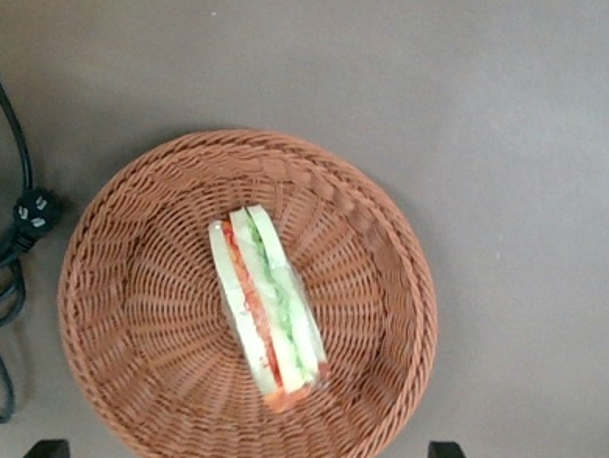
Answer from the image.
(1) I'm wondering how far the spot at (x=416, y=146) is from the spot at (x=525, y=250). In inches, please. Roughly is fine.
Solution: 5 inches
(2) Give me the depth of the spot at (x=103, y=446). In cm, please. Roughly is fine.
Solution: 55 centimeters
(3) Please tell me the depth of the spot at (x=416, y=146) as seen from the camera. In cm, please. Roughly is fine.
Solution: 48 centimeters
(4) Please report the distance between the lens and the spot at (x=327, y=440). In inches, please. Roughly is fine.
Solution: 19 inches
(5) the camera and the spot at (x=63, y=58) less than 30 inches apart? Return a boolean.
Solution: True
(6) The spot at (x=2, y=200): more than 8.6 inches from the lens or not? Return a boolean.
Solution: True
